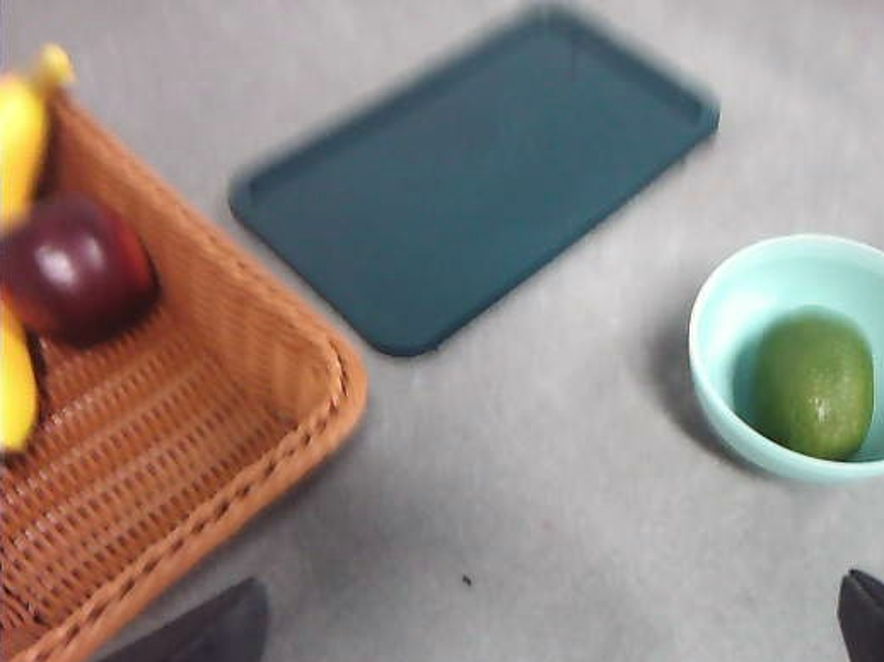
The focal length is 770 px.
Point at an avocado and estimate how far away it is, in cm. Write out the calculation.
Position in the image: (818, 383)
Opposite edges: (753, 386), (872, 386)
Span in pixels = 872 - 753 = 119 px
Real span ≈ 5.1 cm
Depth = focal length · real span / span in pixels = 770 · 5.1 / 119 = 33.0 cm
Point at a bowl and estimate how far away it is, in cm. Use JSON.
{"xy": [731, 307], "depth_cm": 40.5}
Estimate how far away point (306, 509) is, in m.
0.35
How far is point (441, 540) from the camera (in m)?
0.35
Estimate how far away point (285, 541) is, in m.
0.35
